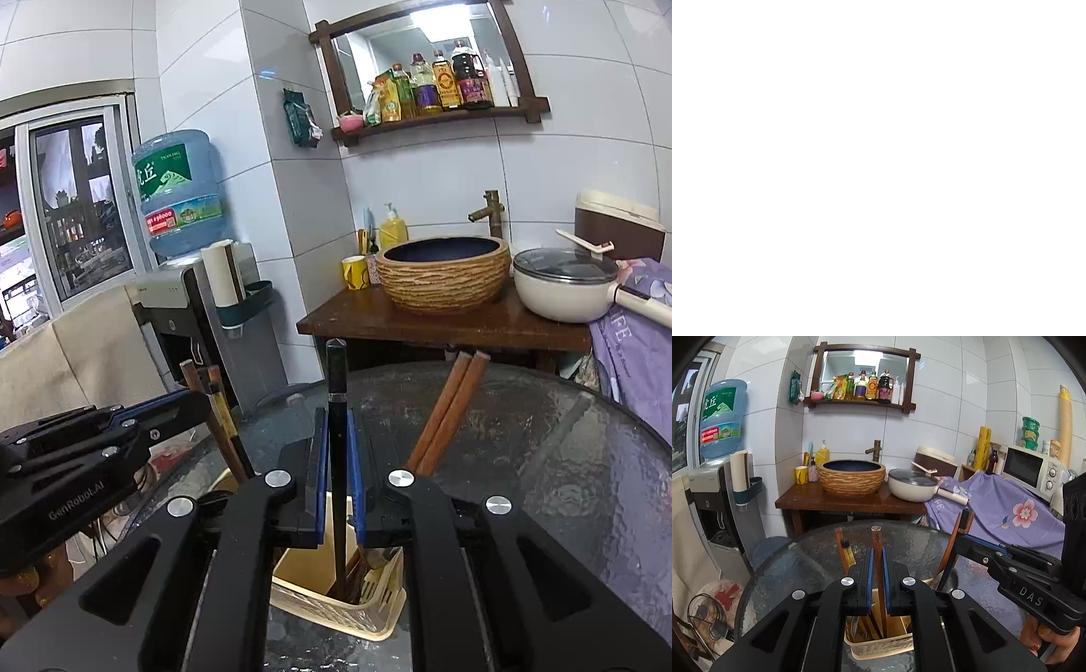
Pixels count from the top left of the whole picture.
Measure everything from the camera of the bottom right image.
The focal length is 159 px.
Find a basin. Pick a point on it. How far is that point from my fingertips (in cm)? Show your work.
Where the fingertips would meet: at (878, 551), depth ~ 13.1 cm
Basin: at (852, 478), depth ~ 72.3 cm
Forward = object depth - fingertip depth = 72.3 - 13.1 = 59.2 cm
Right of the fingertips ~ -12.3 cm
Down from the fingertips ~ -18.1 cm
Distance = sqrt(forward**2 + right**2 + down**2) = sqrt(59.2**2 + (-12.3)**2 + (-18.1)**2) = 63.1 cm
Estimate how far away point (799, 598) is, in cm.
6.2
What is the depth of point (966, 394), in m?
0.91
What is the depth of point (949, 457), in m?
0.97
